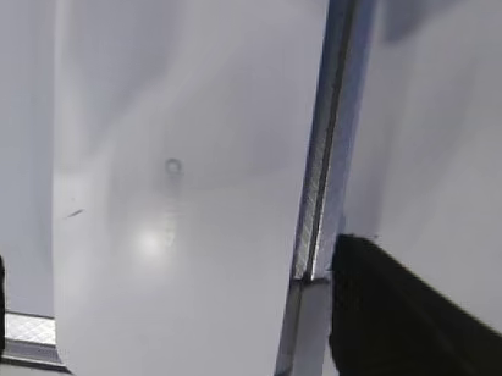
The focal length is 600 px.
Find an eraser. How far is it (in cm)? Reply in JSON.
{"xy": [186, 149], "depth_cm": 14.1}
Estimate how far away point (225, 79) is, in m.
0.136
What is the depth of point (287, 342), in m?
0.183
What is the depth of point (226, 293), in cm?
15.2
